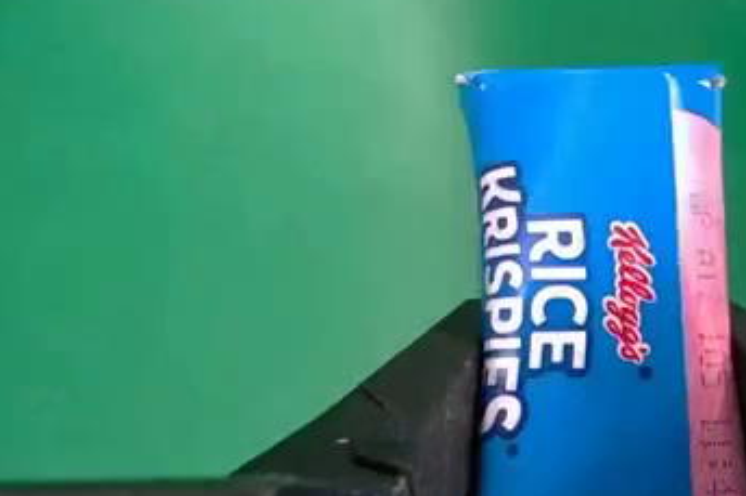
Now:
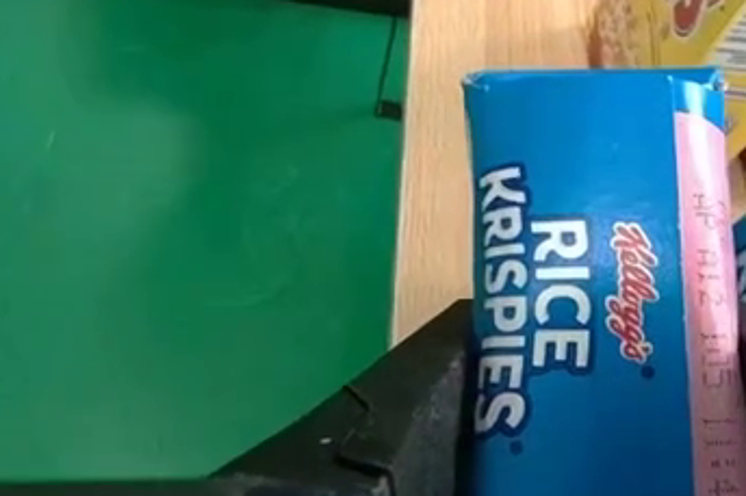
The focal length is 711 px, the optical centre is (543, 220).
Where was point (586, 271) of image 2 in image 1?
moved
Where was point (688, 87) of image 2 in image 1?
moved
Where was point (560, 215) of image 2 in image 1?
moved
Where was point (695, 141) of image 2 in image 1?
moved
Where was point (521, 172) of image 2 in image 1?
moved
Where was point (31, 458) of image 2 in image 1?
hidden
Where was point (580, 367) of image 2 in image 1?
moved
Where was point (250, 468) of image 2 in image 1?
on the gripper
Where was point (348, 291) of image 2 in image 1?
out of view
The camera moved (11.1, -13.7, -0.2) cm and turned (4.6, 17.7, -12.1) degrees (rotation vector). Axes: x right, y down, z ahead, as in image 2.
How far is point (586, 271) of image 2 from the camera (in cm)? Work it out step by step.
Same point in image 1: it moved, so can't triangulate
Depth by eye ≈ 8.8 cm
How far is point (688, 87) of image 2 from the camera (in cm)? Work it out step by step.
Same point in image 1: it moved, so can't triangulate
Depth by eye ≈ 9.9 cm
